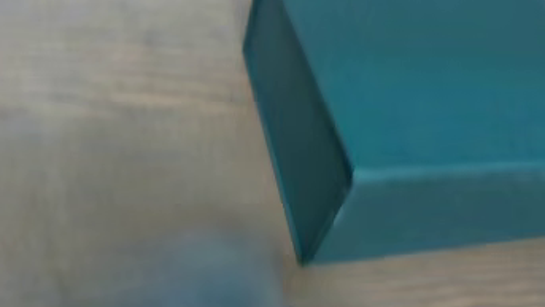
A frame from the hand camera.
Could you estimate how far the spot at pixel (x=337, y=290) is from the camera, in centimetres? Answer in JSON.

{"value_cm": 28.1}

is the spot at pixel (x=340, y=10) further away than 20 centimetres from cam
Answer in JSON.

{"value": true}

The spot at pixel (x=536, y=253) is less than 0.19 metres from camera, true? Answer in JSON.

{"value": false}

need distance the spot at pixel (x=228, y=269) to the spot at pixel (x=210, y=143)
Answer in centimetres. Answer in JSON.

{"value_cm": 8.7}

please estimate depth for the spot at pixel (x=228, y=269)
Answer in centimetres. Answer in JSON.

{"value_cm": 27.5}

